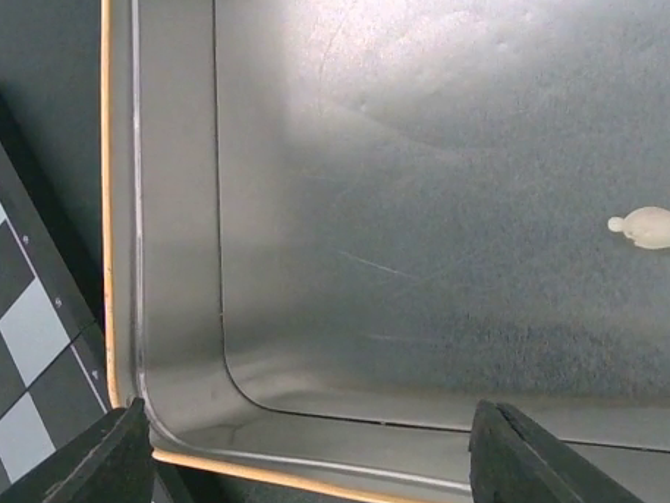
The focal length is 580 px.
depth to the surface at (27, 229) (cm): 22
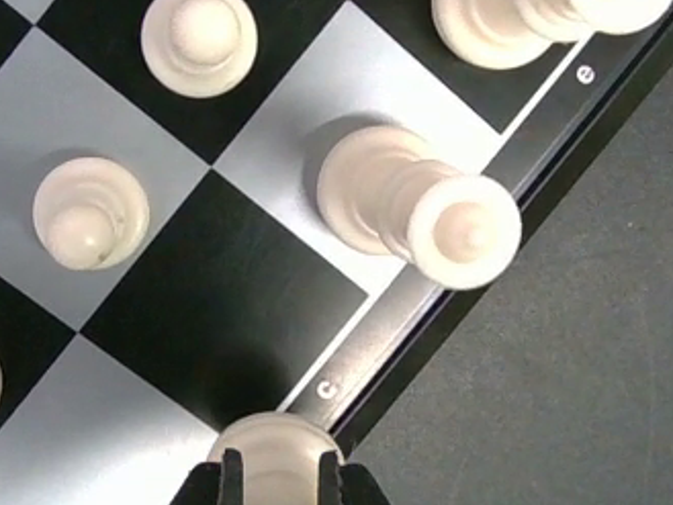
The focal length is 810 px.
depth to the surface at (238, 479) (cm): 9
